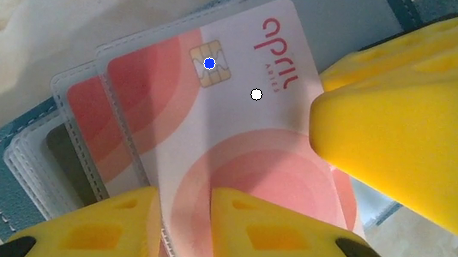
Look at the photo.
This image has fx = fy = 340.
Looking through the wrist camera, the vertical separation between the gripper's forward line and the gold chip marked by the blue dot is 3.6 centimetres up.
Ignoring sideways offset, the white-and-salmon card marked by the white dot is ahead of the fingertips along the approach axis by 1.2 centimetres.
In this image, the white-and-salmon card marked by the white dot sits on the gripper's right.
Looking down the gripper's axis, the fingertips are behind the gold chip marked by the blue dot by 1.4 centimetres.
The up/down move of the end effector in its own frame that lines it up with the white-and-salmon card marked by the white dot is 2.8 centimetres up.
